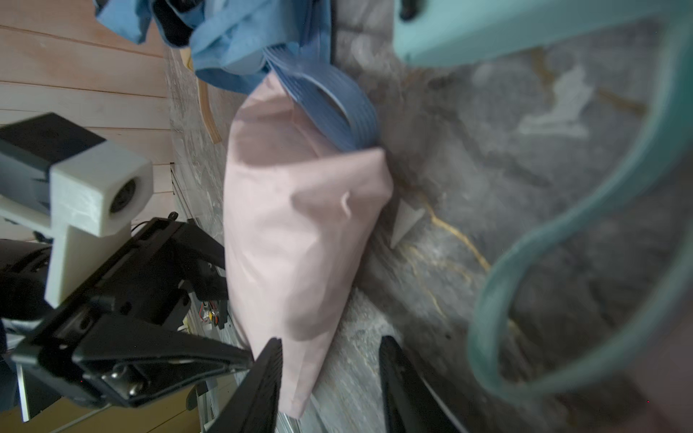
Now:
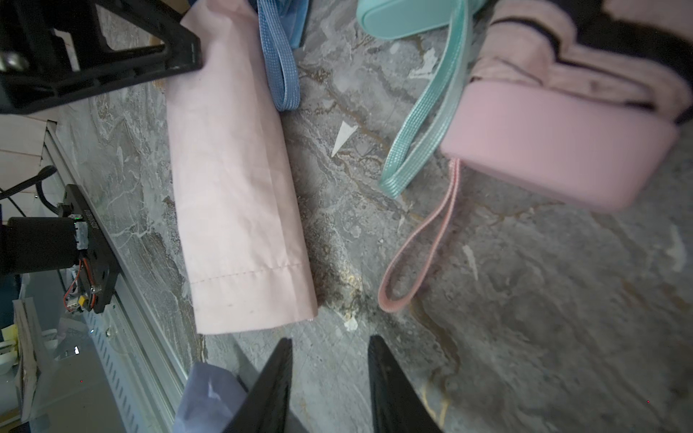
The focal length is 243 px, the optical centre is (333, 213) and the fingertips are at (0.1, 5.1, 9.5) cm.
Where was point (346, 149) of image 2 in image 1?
[410, 243]
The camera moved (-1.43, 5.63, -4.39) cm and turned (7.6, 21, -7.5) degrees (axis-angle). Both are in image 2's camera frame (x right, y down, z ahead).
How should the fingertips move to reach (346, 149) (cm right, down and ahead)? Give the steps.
Match in image 1: (410, 243)
Lens distortion: small
Corrected for the turn = (410, 243) rotated by (-7.6, -21, 7.5) degrees = (313, 279)
Parallax in y = 279 − 149 = 130 px
Pixels from centre = 279 − 213 = 66 px
Depth = (focal length × move down − pixels from centre × move ahead) ÷ parallax = (243 × 5.63 − 66 × (-4.39)) ÷ 130 = (1368.09 − (-289.74)) ÷ 130 = 1657.83 ÷ 130 = 12.8 cm
Right of the camera ≈ 0.7 cm
Down from the camera ≈ -3.1 cm
Offset = (right, down, depth) − fingertips = (0.7, -3.1, 12.8) − (0.1, 5.1, 9.5) = (0.6, -8.2, 3.3) cm
Would closing now pinch that exact spot? no
